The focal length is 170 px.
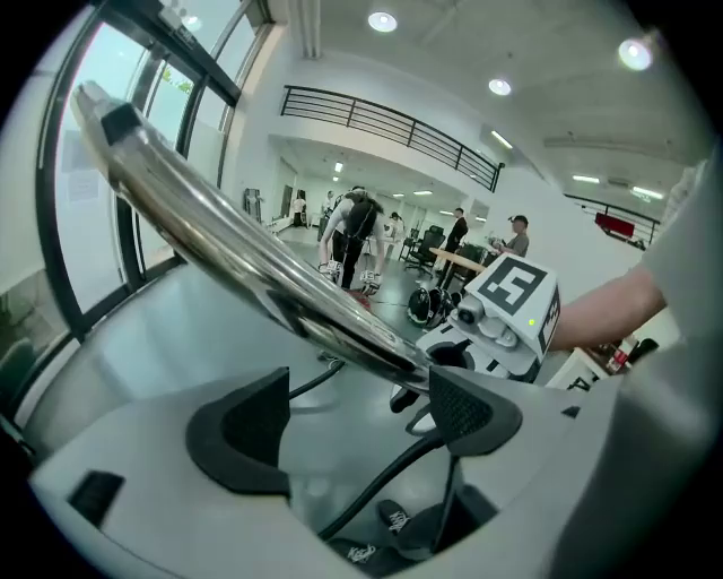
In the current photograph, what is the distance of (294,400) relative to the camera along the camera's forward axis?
32.39 inches

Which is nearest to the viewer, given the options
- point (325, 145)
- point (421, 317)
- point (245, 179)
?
point (421, 317)

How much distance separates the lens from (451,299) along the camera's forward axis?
5.896 feet

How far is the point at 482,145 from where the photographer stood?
358.3 centimetres

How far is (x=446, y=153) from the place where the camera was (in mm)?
3568

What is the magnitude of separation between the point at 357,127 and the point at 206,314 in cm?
446.6

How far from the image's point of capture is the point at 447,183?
12.670 feet

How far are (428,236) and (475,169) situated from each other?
9.178 feet

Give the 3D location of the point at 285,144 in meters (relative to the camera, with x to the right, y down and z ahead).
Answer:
(-2.008, -3.673, 3.494)

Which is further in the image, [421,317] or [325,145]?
[325,145]

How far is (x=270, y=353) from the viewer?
106.9cm

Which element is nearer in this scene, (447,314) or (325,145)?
(447,314)

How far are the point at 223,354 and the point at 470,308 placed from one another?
1386 millimetres

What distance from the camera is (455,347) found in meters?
0.17

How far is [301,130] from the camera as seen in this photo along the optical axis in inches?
111.75

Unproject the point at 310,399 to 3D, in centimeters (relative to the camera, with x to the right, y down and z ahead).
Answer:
(-30.1, 66.7, 85.8)

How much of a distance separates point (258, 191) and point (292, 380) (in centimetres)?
376.7
